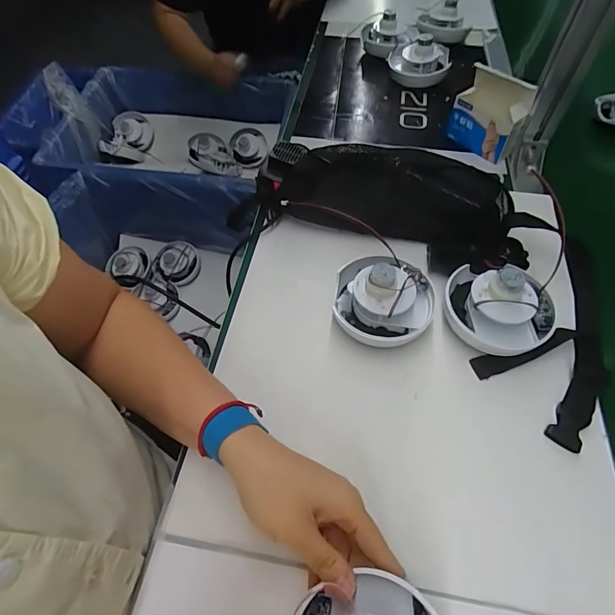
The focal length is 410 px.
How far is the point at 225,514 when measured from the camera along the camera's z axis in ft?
1.12

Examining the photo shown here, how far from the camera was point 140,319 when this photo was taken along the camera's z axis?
1.244ft

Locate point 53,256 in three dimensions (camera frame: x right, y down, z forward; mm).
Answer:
(-175, -35, 280)

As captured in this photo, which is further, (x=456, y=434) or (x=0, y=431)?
(x=456, y=434)

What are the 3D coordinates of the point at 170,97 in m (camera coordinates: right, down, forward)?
(-0.399, -0.613, 1.183)

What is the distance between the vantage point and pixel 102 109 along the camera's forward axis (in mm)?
1118

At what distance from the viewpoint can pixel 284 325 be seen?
0.55 metres

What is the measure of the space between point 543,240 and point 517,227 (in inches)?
1.25

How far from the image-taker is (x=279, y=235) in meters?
0.53

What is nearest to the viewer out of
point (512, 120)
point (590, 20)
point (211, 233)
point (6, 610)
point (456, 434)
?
point (6, 610)

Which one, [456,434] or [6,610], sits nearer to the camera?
[6,610]

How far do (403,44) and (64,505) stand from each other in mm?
861

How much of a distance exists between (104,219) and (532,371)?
3.032 ft

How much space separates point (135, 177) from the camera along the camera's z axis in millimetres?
851

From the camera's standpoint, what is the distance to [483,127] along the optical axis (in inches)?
22.65

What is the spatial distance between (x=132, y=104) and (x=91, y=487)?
47.80 inches

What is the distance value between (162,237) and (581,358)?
2.871ft

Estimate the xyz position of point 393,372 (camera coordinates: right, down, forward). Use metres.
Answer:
(0.085, 0.065, 0.403)

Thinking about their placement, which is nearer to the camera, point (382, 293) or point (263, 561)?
point (263, 561)

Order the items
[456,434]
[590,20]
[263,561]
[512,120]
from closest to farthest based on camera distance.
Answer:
1. [263,561]
2. [456,434]
3. [590,20]
4. [512,120]

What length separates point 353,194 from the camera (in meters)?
0.51

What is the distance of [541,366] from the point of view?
0.41 m

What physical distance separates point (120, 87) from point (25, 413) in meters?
1.22
